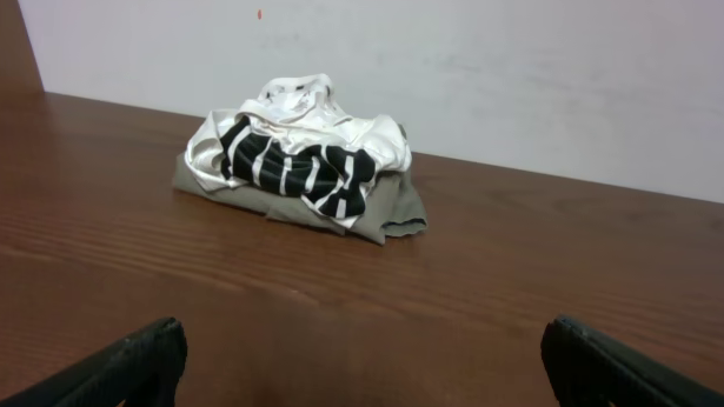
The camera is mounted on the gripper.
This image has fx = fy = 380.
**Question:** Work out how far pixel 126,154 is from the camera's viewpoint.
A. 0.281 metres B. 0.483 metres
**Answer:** B. 0.483 metres

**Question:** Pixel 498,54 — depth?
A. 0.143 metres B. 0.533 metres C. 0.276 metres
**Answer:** B. 0.533 metres

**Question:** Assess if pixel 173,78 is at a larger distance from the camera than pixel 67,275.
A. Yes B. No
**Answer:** A. Yes

